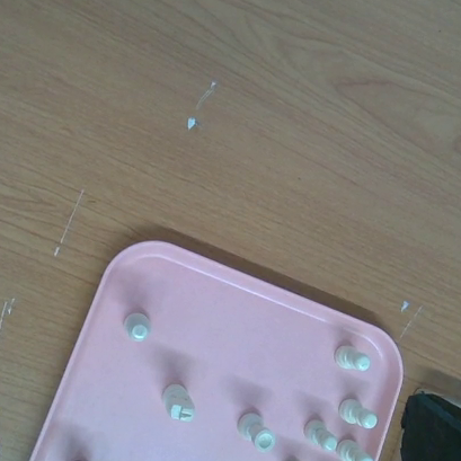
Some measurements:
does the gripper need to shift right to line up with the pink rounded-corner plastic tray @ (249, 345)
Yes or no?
Yes.
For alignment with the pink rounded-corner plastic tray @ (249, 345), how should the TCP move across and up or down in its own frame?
Go 3.4 centimeters right and 10.7 centimeters down.
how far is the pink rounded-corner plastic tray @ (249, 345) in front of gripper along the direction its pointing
Around 17.8 centimeters to go.
